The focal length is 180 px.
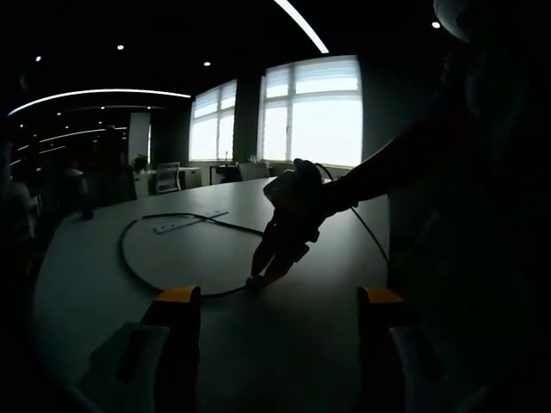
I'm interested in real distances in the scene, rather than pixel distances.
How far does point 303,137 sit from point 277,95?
0.961m

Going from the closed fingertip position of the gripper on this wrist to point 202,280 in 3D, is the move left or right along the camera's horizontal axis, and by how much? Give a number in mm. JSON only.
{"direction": "left", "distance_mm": 140}

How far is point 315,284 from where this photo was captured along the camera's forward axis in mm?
300

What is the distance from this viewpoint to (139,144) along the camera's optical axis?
15.368 feet

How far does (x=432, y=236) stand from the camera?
23.2 centimetres

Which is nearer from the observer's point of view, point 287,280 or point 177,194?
point 287,280

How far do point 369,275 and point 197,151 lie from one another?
197.13 inches

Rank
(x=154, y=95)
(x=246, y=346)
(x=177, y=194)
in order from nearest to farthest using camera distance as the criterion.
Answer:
1. (x=246, y=346)
2. (x=177, y=194)
3. (x=154, y=95)

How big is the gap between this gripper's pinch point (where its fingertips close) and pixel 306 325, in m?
0.141

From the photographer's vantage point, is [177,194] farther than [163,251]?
Yes

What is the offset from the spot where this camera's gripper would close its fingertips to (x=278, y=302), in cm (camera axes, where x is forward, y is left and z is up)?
(13.9, 0.3, -8.6)

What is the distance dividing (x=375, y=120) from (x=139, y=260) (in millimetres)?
2598

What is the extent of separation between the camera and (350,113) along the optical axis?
2.159m

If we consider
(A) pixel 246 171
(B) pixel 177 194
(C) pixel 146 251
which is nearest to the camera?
(C) pixel 146 251

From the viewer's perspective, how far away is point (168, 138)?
5.119m

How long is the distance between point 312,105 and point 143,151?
19.242 feet

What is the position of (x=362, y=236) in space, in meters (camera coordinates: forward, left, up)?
(0.507, -0.253, -0.084)

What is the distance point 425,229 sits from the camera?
0.872ft

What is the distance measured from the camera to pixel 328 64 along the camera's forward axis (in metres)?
2.100

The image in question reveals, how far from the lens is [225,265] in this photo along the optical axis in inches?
13.58

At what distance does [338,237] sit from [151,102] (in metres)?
6.577

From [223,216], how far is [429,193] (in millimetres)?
2306

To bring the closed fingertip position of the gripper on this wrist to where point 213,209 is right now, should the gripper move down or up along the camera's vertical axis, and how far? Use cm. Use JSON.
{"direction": "up", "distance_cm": 5.5}

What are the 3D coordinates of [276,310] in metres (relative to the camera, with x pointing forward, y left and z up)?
(0.238, 0.002, -0.149)

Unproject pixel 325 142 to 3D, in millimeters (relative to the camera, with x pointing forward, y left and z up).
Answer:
(2492, -683, 973)

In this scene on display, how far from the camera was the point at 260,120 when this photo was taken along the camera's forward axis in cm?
302.1

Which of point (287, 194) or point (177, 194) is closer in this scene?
point (287, 194)
